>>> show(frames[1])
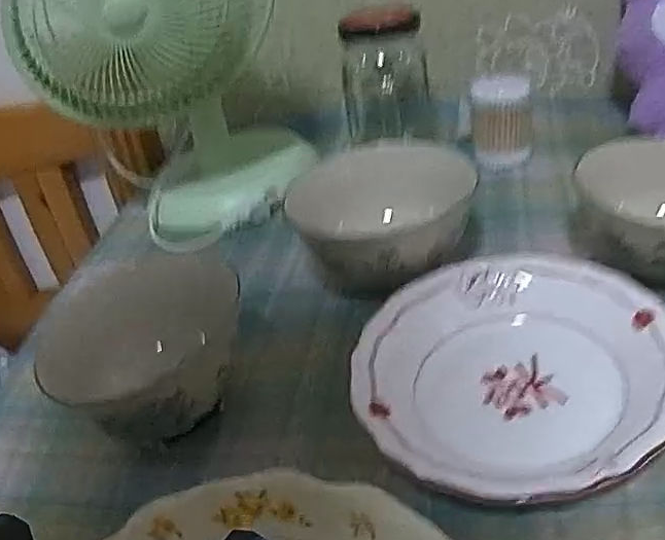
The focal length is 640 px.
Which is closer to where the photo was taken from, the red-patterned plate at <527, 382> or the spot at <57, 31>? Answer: The red-patterned plate at <527, 382>
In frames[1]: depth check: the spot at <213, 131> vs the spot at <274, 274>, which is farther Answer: The spot at <213, 131>
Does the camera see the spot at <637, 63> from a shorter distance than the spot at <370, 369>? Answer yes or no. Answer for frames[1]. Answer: No
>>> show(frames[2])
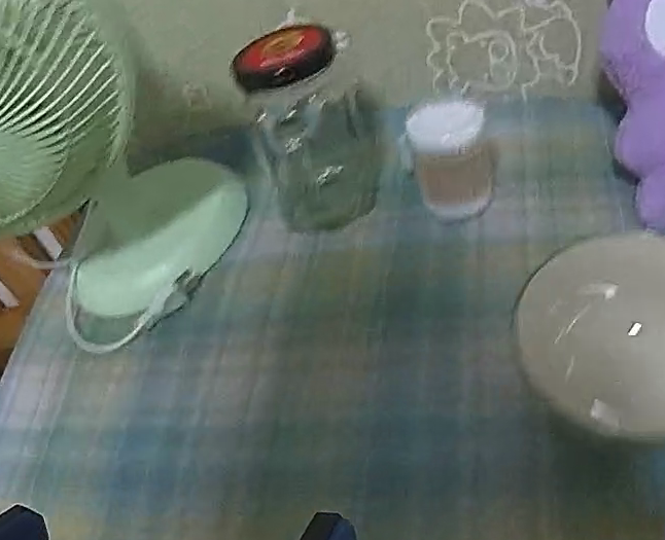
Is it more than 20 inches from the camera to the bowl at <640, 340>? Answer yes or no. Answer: No
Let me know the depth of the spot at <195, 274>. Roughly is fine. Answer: About 19 inches
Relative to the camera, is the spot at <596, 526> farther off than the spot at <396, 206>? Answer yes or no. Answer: No
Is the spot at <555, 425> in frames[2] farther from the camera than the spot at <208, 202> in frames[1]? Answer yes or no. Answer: No
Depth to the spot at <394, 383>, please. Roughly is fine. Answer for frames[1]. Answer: About 13 inches
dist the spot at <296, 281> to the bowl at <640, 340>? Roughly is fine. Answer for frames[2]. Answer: About 9 inches
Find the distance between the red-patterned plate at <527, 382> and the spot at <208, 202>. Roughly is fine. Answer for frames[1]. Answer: About 14 inches
